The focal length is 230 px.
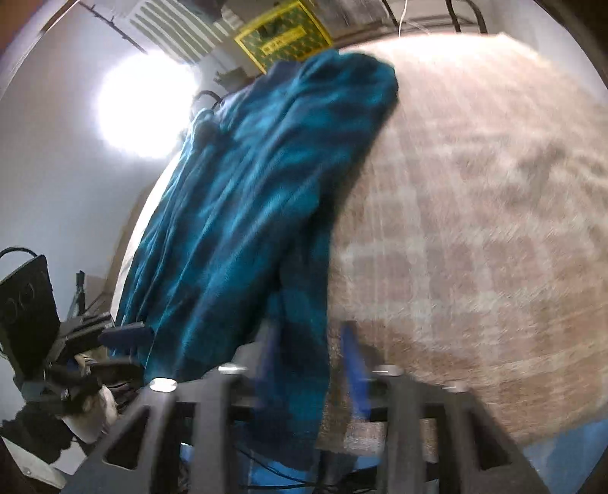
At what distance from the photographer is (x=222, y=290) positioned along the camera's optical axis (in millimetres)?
162

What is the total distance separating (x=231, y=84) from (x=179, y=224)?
1155 mm

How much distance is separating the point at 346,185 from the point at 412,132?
81 millimetres

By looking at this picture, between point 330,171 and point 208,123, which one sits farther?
point 208,123

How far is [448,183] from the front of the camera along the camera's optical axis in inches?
5.02

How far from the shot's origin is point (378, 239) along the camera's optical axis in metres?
0.138

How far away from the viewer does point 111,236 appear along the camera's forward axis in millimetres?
2015

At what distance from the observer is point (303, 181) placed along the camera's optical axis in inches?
6.63

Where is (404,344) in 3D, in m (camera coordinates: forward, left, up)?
(0.104, -0.050, -0.040)

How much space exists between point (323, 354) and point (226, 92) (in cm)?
142.2

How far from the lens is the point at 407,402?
0.060 m

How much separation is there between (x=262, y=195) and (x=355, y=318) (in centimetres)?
11.4

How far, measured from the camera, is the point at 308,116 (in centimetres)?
19.4

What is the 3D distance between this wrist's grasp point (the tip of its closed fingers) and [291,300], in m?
0.026

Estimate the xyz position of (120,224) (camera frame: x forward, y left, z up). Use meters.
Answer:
(2.108, 2.159, 0.460)

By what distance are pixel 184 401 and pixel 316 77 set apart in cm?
33.1

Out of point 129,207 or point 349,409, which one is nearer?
point 349,409

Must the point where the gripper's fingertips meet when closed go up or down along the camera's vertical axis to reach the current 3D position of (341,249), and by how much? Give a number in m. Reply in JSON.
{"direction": "up", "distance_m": 0.046}

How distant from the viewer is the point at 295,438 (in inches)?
4.43

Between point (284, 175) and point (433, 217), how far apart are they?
113 mm

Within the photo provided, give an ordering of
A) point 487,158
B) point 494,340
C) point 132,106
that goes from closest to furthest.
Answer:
1. point 494,340
2. point 487,158
3. point 132,106

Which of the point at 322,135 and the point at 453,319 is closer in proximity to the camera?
the point at 453,319

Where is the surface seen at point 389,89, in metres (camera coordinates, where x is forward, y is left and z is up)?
(0.189, -0.093, 0.188)

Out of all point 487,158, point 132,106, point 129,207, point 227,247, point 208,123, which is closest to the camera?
point 487,158

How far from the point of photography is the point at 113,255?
2057 millimetres

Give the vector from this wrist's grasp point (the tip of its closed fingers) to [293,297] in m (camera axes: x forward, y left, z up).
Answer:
(0.021, 0.008, 0.015)

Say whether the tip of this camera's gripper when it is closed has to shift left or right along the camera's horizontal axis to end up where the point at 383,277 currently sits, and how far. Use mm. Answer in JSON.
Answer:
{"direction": "right", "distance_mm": 44}
